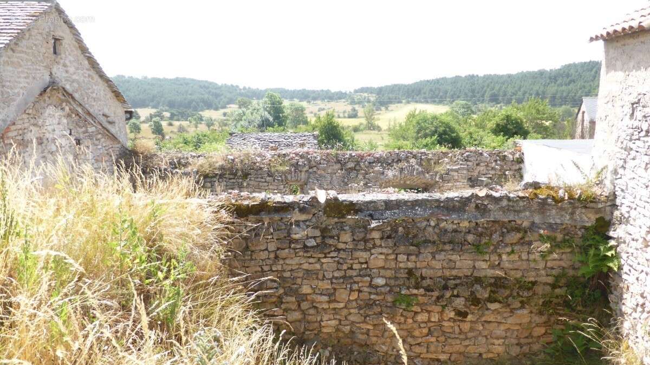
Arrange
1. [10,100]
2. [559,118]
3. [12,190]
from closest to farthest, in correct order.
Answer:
[12,190]
[10,100]
[559,118]

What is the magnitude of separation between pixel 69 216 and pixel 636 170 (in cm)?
597

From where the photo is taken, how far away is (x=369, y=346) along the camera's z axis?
18.0 feet

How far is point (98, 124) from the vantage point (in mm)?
11469

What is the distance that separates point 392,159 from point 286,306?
7.72 metres

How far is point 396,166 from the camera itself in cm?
1228

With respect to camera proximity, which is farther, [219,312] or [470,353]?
[470,353]

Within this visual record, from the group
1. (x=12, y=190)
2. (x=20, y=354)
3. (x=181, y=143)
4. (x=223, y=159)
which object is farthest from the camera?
(x=181, y=143)

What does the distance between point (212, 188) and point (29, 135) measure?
4.44 meters

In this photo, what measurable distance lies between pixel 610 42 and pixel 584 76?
77.6 meters

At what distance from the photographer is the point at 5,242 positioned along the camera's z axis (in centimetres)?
289

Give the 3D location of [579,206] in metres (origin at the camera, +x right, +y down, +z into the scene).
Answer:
(3.33, 0.31, 5.41)

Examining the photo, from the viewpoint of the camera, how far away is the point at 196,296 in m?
3.82

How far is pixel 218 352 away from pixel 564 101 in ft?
245

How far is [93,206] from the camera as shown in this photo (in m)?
3.89

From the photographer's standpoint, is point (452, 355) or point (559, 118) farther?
point (559, 118)

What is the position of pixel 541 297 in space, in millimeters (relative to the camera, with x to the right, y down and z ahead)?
(2852, 1510, 5453)

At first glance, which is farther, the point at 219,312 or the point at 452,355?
the point at 452,355

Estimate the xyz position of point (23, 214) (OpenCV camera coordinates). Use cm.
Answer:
(-237, 25, 325)

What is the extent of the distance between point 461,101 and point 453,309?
78.4 meters

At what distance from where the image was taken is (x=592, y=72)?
7075 centimetres

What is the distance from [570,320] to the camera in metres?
5.39

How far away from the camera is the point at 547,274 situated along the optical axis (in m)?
5.45
